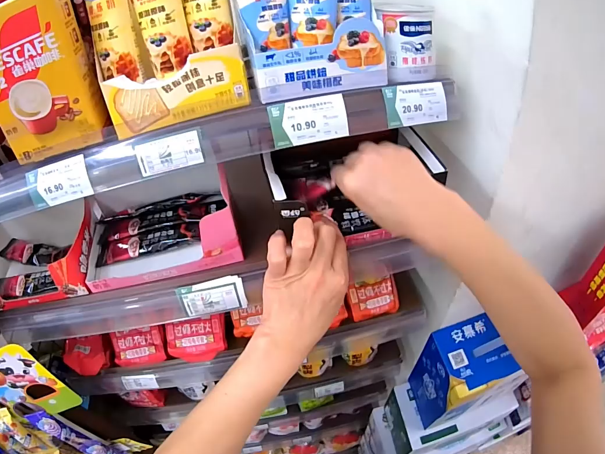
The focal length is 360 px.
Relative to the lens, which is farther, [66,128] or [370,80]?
[370,80]

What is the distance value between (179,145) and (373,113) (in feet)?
0.59

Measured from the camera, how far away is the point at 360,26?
281 millimetres

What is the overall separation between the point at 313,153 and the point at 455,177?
0.19m

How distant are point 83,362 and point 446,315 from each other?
0.59m

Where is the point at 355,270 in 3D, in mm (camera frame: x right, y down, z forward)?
(80, 65, 530)

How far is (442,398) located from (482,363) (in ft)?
0.32

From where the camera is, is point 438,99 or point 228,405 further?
point 438,99

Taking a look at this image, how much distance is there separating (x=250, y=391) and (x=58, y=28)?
35.2cm

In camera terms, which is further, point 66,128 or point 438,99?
point 438,99

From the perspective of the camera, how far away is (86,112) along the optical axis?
26.0 cm

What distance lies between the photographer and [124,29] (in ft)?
0.78

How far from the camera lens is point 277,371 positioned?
1.021 ft

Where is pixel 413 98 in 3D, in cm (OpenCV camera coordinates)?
(11.2, -12.4, 32.4)

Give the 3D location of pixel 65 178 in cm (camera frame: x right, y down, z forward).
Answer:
(-22.1, -4.6, 28.3)

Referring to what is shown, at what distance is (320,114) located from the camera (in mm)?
312

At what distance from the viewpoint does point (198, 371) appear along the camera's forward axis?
0.56 meters

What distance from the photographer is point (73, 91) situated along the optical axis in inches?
9.50

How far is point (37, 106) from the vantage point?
23.6cm

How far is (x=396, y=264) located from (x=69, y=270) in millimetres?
450

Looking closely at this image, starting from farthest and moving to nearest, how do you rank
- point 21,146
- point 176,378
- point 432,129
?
point 176,378 > point 432,129 > point 21,146

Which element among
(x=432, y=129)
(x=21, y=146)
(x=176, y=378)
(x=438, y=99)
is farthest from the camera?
(x=176, y=378)

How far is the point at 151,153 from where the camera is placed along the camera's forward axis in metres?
0.29
